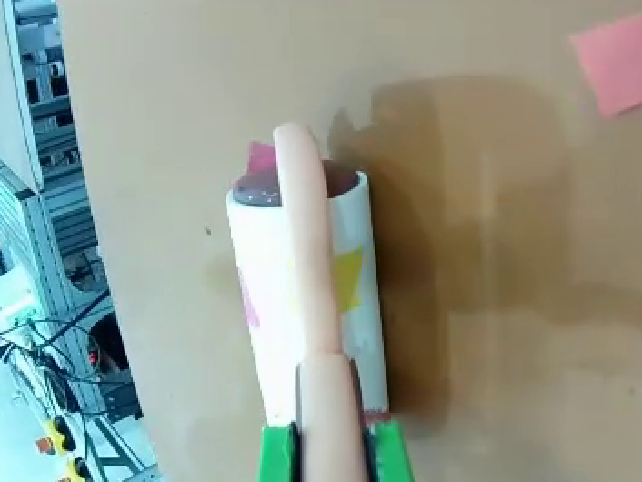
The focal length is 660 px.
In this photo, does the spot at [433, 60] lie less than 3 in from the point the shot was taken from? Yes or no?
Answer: No
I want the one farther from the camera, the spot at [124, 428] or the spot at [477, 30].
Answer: The spot at [124, 428]
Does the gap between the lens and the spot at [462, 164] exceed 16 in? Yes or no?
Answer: No
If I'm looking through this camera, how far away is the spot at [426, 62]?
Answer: 7.0 in
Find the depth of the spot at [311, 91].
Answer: 8.7 in
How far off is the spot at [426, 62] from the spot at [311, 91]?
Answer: 2.1 in
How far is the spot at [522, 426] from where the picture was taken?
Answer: 7.5 in
